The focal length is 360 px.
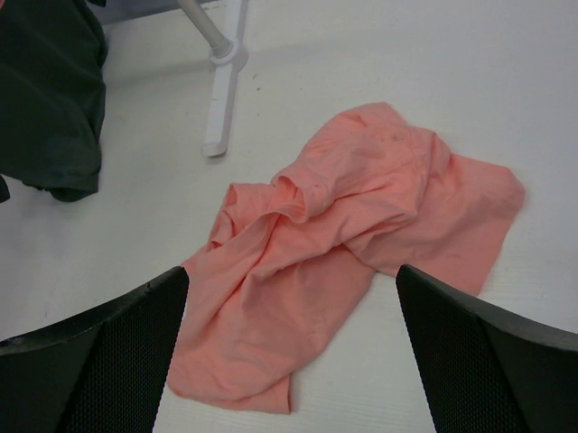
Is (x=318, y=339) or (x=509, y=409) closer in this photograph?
(x=509, y=409)

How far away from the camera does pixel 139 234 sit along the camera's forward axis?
20.91 inches

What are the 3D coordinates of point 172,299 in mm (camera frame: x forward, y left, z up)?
(131, 45, -28)

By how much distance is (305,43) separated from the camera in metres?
0.540

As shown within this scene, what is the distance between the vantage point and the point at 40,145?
555 millimetres

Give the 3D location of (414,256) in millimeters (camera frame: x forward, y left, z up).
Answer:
(380, -126, -37)

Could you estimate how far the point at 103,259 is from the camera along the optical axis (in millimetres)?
540

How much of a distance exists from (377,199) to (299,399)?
0.233 m

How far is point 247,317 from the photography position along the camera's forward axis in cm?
36.9

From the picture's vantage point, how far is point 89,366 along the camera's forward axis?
78 millimetres

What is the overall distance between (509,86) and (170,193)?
475mm

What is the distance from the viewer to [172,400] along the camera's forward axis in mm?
434

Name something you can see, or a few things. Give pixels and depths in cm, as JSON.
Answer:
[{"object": "t-shirt", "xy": [343, 216], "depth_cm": 37.0}, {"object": "table", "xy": [470, 81], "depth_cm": 43.5}]

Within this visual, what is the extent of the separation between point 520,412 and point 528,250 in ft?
1.147

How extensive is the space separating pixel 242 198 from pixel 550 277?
1.086 feet

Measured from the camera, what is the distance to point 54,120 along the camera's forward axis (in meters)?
0.575

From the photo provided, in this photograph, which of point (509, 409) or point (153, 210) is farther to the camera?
point (153, 210)
